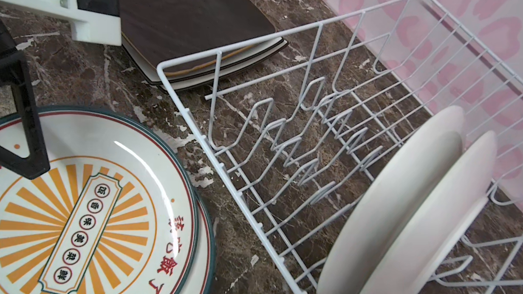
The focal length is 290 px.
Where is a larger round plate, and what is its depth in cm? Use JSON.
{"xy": [21, 257], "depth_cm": 23.3}
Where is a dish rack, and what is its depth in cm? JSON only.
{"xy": [336, 96], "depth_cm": 44.1}
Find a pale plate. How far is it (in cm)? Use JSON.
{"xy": [401, 186], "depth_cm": 17.9}
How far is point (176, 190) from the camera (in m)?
0.286
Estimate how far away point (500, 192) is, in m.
0.453
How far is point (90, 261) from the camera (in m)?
0.248
